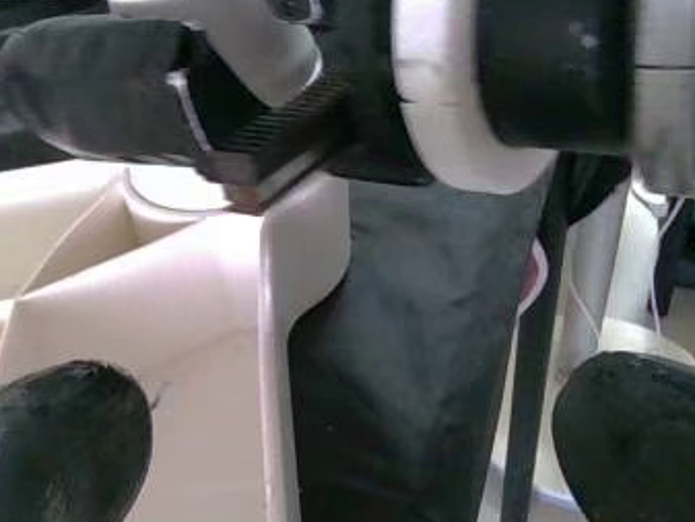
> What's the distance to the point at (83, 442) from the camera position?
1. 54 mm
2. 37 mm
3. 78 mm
3. 78 mm
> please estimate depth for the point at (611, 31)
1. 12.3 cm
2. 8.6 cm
1. 12.3 cm
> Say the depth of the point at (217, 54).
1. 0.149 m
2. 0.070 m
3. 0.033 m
1. 0.149 m
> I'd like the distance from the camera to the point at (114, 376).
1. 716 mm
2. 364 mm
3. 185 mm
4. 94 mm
4. 94 mm
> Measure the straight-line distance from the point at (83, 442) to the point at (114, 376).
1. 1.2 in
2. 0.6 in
2. 0.6 in
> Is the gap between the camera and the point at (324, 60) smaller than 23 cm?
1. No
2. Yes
2. Yes
